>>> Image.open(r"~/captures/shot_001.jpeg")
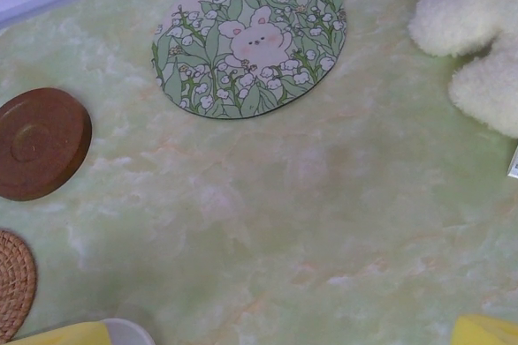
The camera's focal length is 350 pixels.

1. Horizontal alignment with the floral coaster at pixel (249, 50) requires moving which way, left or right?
left
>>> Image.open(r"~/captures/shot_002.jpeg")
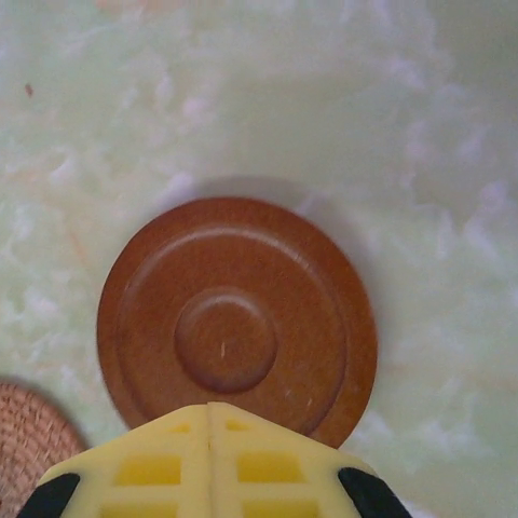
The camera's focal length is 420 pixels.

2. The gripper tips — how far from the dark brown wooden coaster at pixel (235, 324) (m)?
0.071
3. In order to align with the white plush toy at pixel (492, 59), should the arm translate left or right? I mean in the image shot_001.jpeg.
right
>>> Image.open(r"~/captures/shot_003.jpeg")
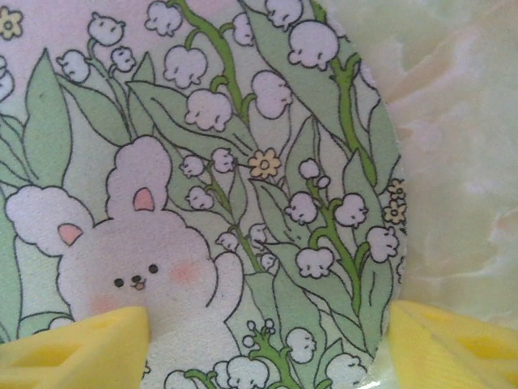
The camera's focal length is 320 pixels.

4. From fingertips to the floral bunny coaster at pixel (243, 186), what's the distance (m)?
0.039
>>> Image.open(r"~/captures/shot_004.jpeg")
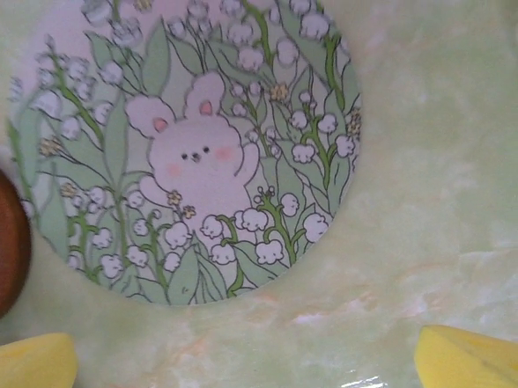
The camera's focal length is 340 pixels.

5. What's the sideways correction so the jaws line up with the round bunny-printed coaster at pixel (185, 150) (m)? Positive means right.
-0.029
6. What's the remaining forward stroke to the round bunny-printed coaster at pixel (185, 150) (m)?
0.101
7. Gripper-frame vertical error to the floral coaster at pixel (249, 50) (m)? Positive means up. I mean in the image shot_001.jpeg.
0.066
